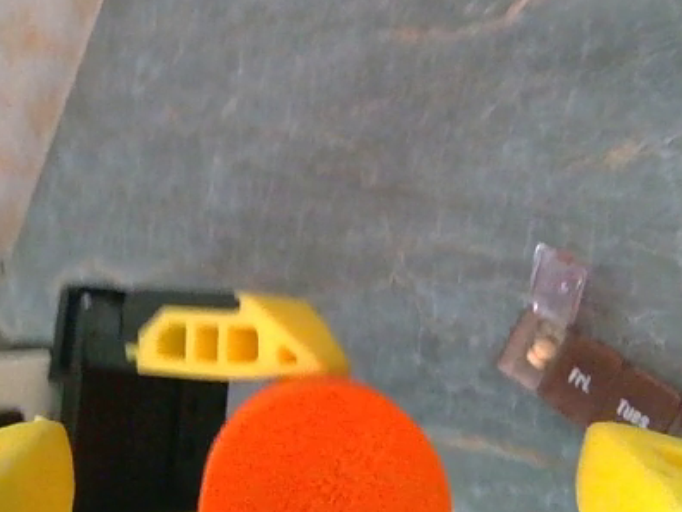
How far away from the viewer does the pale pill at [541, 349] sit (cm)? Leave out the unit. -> 35.7
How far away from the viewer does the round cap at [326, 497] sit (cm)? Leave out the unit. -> 13.4
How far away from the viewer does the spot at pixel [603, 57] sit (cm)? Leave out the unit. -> 36.7
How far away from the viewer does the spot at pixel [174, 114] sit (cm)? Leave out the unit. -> 57.8
